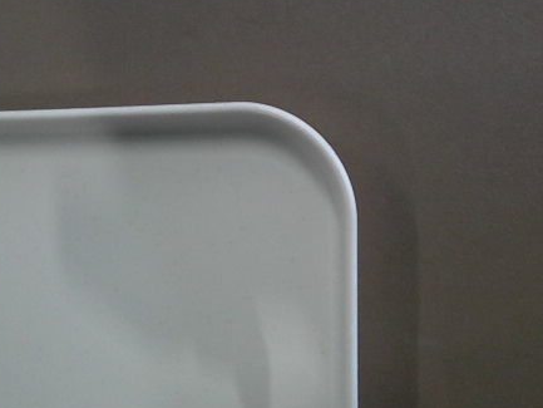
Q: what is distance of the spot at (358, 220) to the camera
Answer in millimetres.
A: 191 mm
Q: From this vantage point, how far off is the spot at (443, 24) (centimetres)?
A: 17.9 cm
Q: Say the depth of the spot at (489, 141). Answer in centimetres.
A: 17.9 cm
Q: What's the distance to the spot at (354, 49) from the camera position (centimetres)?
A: 18.6 cm
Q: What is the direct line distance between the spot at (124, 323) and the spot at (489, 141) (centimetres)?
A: 13.4 cm
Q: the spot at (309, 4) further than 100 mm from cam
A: Yes
